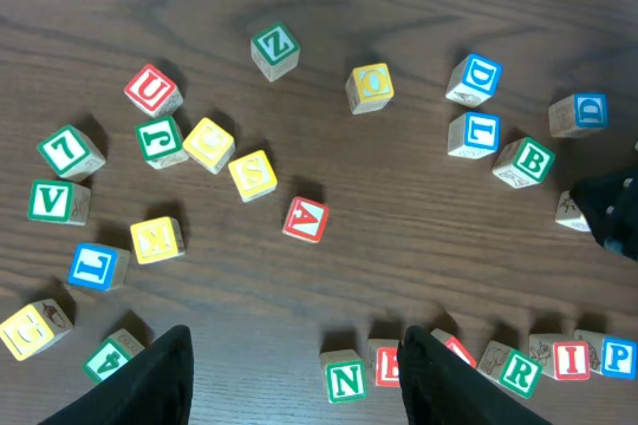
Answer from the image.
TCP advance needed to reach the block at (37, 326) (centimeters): 13.9
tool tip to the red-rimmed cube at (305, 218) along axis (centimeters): 19.5
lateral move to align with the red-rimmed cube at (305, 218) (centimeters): right by 1.0
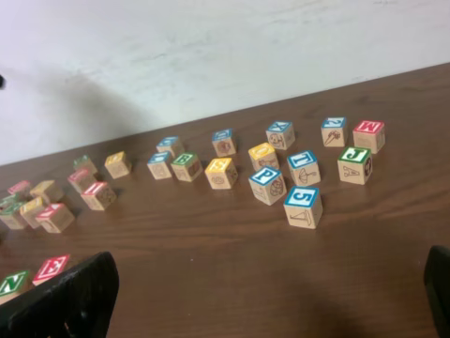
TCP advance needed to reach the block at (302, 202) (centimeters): 19.0
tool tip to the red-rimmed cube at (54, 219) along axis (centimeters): 27.2
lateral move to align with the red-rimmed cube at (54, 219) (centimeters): left by 29.0
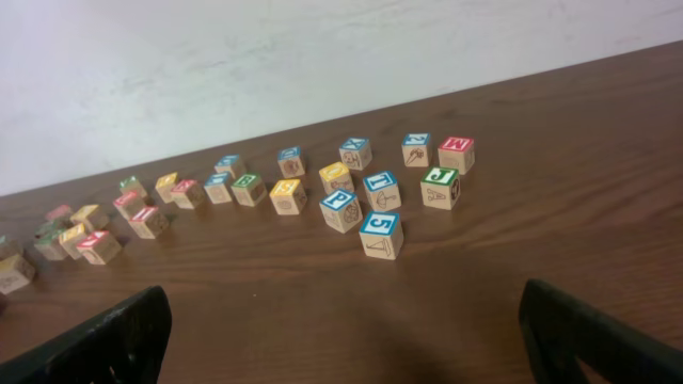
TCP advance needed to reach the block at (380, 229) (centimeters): 19.0
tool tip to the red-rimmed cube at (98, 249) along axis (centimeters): 27.2
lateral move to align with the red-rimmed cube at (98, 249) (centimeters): left by 29.0
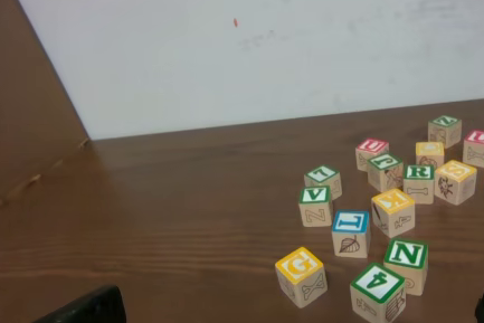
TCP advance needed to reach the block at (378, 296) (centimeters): 12.2
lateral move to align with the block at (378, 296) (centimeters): right by 5.7
